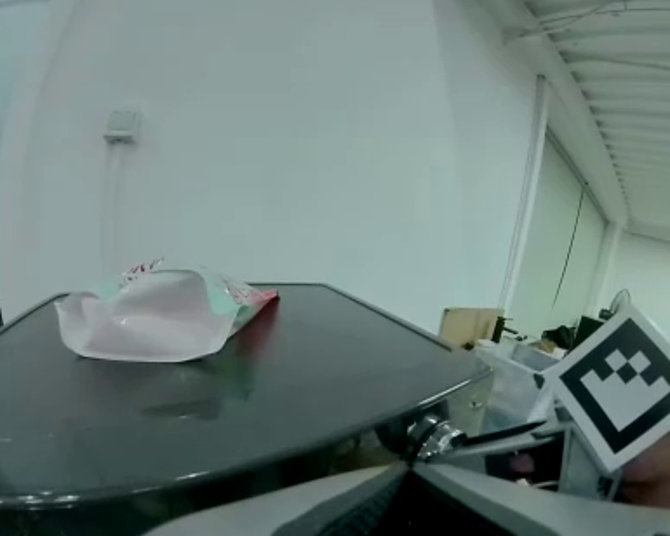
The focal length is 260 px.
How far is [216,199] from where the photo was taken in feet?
2.555

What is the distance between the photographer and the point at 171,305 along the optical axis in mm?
214

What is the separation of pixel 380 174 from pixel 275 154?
0.380 meters

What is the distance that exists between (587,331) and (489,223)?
1.413 m

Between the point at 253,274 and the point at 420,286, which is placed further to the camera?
the point at 420,286

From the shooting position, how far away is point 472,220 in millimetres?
1255

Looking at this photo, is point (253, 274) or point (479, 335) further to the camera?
point (479, 335)

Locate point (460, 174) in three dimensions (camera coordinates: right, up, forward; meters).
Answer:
(0.569, 0.470, 1.168)

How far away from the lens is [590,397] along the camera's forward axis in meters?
0.077

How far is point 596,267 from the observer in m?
2.963

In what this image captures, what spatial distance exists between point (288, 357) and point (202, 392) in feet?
0.285

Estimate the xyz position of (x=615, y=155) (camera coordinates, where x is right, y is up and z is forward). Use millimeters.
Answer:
(2889, 1495, 1878)

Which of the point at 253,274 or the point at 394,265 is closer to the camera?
the point at 253,274

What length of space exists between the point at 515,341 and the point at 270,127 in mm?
1794

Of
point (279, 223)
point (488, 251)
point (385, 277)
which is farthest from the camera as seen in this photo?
point (488, 251)

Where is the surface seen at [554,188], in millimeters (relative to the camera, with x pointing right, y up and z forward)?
(1929, 857, 1919)

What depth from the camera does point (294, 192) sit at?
0.873 metres

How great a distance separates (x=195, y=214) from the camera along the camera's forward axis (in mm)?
760

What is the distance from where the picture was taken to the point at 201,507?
0.315 ft

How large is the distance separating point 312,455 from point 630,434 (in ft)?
0.550

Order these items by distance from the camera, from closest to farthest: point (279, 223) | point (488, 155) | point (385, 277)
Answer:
point (279, 223)
point (385, 277)
point (488, 155)

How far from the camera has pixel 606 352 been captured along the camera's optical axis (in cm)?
8.1

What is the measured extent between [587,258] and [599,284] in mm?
790
